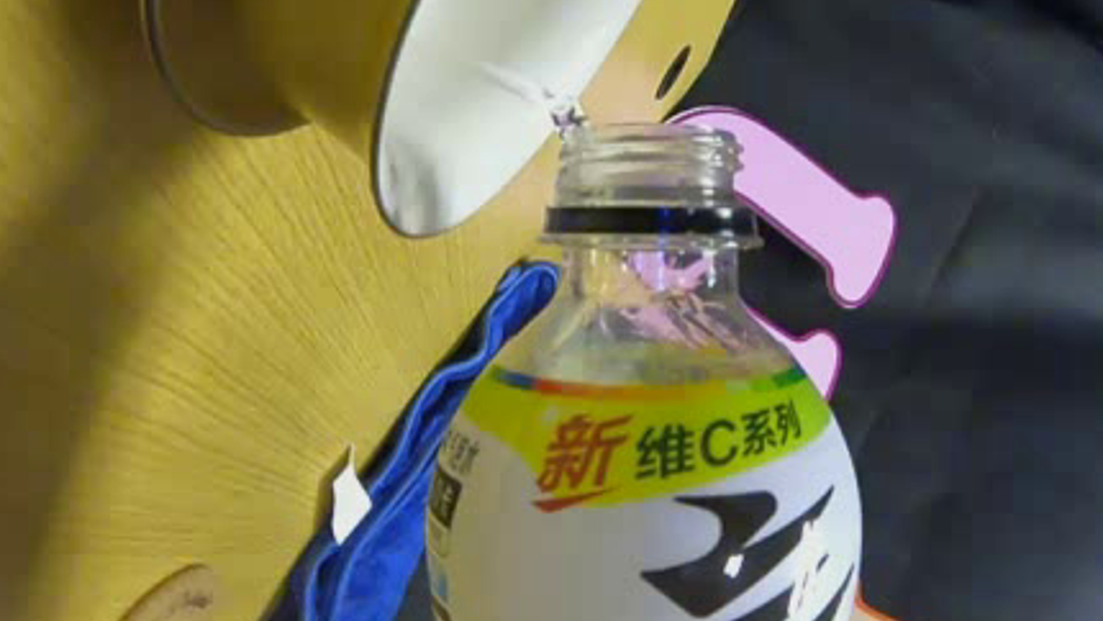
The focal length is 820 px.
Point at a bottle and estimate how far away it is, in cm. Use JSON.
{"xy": [637, 491], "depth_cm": 8.2}
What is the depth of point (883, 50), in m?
0.837
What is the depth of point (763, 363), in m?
0.095
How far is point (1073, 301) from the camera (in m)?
0.807
